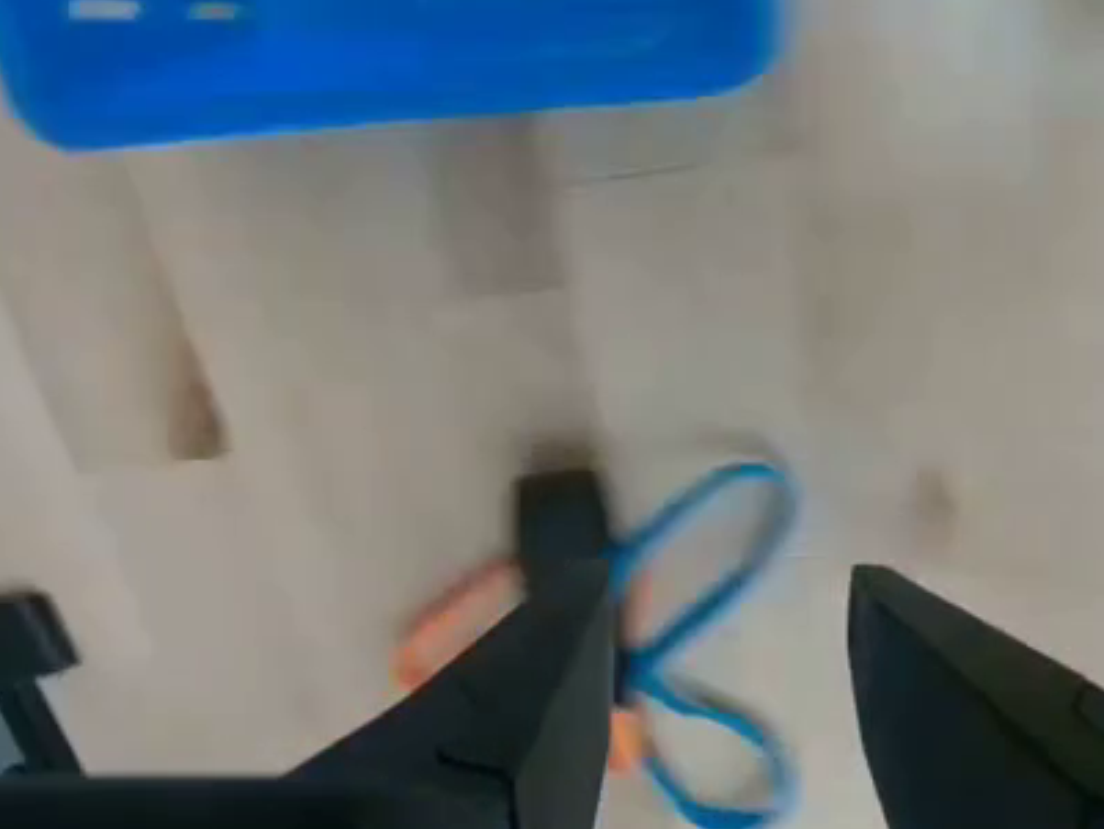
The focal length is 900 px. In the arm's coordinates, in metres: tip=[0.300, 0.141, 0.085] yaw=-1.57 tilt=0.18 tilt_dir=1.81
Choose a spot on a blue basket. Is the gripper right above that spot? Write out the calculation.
Blue basket: pixel (166, 39)
Going straight down, the gripper lands at: (784, 361)
Offset right in the image ≈ -0.108 m
Offset up in the image ≈ 0.063 m
Image right, in the arm's axes = (cos(yaw), sin(yaw)) = (cos(-1.57), sin(-1.57)) = (0.001, -1.000)
Image up, in the arm's axes = (-sin(yaw), cos(yaw)) = (1.000, 0.001)
Move = offset right × image right + offset up × image up = -0.108 × (0.001, -1.000) + 0.063 × (1.000, 0.001) = (0.063, 0.108) m
New position = tip + move = (0.300, 0.141) + (0.063, 0.108) = (0.363, 0.249) m
Distance to move = √(0.063² + 0.108²) = 0.125 m
Lined up (within 0.02 m)? 0.125 ≥ 0.02, so no
